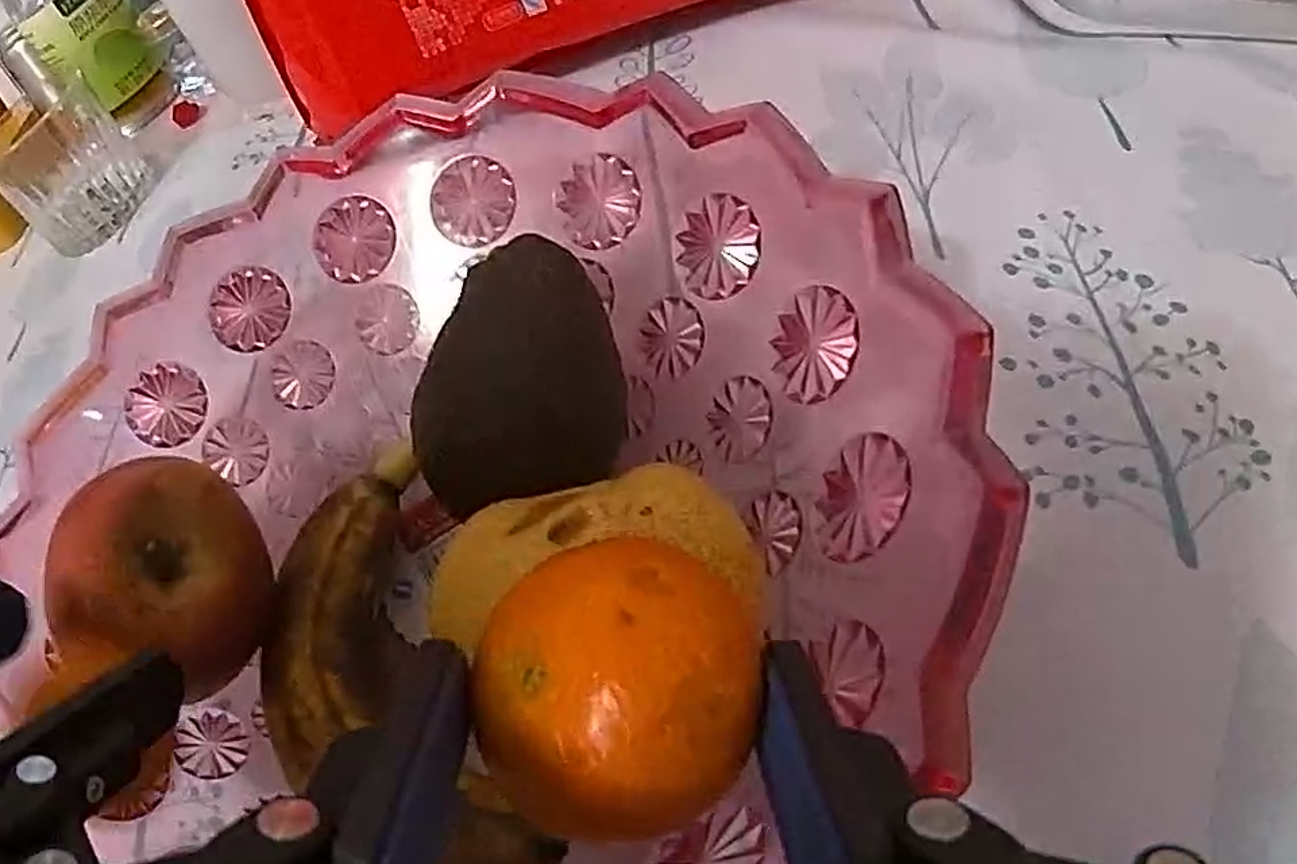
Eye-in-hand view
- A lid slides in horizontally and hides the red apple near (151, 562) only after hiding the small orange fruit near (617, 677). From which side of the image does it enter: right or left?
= right
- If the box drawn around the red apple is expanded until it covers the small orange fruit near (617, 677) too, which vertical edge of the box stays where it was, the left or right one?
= left
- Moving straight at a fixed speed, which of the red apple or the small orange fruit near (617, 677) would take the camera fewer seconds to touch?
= the small orange fruit
